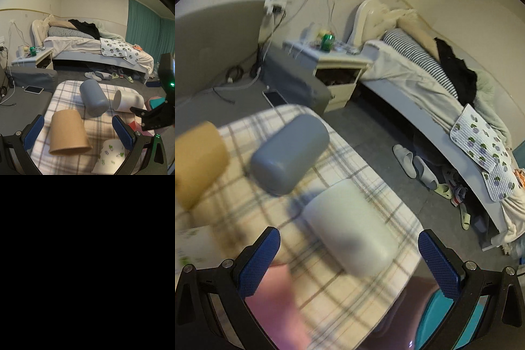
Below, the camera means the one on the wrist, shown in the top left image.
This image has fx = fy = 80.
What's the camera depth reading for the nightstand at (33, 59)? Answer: Depth: 0.666 m.
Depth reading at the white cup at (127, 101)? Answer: Around 0.234 m.
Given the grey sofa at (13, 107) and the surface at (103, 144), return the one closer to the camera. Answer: The surface at (103, 144).
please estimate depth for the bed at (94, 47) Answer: That's 1.135 m.
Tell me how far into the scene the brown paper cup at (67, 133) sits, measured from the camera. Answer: 0.122 m, roughly.
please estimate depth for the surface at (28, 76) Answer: The surface at (28, 76) sits about 0.533 m away.
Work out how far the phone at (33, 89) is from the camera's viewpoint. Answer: It's about 0.556 m away.
